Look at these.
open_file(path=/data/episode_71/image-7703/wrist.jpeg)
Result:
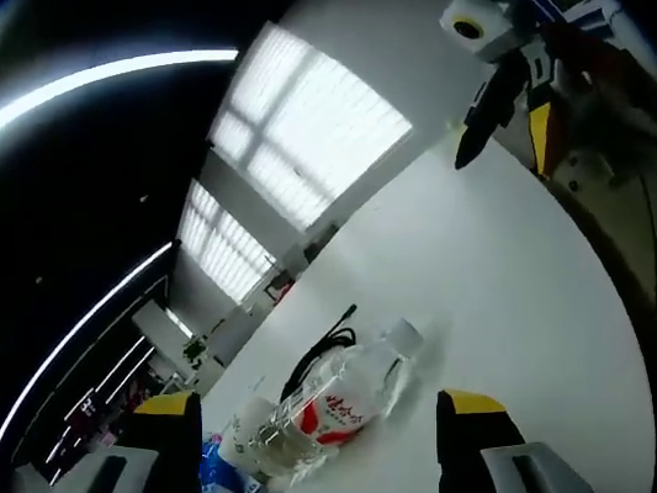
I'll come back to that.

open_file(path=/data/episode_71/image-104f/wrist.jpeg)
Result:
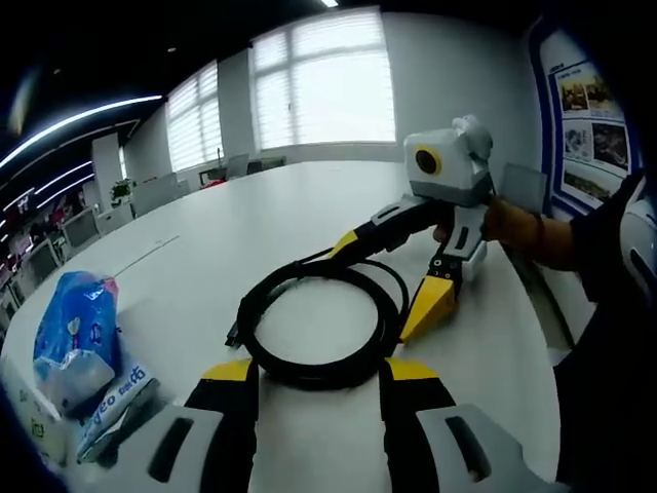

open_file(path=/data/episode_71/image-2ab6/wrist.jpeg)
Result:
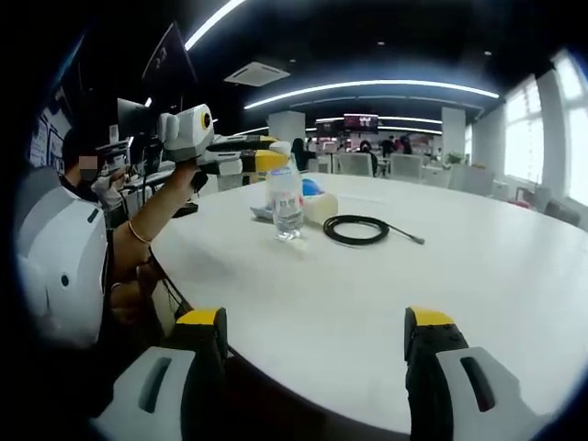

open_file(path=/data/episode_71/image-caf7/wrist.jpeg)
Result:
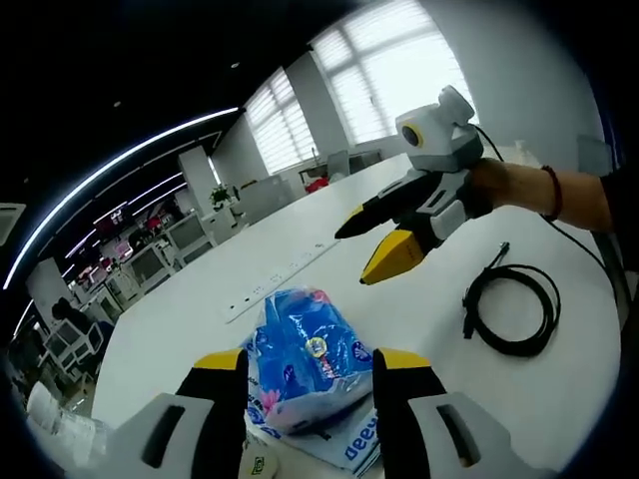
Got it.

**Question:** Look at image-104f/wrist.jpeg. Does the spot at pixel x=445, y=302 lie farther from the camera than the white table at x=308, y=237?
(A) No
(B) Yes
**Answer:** A

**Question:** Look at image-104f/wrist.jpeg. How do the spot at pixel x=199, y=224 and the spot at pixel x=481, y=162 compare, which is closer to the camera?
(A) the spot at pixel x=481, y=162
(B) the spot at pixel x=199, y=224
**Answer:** A

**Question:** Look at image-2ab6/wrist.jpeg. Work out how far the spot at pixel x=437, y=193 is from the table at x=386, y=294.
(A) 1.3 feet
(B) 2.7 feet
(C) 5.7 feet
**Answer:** B

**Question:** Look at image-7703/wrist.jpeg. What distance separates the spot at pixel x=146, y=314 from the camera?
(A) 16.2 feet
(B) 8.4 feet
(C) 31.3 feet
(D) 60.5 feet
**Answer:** A

